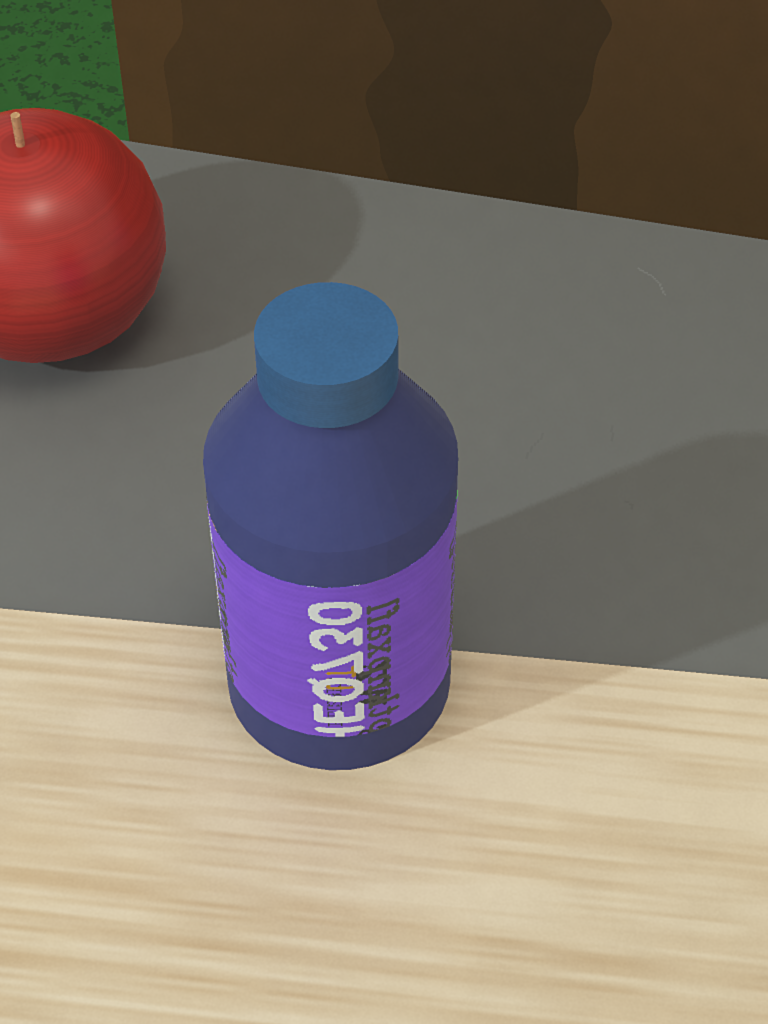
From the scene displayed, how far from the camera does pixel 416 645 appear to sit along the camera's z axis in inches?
18.55

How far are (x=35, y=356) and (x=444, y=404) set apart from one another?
0.116m

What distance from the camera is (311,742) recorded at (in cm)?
49.0

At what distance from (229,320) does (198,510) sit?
2.89 inches

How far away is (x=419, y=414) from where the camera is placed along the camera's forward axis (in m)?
0.439

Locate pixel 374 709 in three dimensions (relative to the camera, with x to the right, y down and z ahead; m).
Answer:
(-0.002, 0.047, 0.481)

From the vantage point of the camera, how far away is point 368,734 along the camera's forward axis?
48.8cm

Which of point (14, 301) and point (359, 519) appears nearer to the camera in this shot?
point (359, 519)

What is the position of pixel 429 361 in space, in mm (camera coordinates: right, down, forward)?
(13, -44, 591)

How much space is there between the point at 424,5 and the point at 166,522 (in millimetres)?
370

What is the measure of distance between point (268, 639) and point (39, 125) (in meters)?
0.178

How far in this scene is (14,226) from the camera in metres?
0.541

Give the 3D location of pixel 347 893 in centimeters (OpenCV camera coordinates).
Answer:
(-0.9, 9.0, 47.7)

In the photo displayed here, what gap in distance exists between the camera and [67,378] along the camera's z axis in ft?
1.928

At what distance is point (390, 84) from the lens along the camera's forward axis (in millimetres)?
882

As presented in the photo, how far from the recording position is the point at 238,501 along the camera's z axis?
1.434 feet

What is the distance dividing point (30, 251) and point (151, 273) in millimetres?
40

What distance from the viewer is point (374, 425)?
0.427m

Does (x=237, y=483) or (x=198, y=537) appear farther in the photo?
(x=198, y=537)

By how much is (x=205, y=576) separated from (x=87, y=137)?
0.414 ft

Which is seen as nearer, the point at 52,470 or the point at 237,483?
the point at 237,483
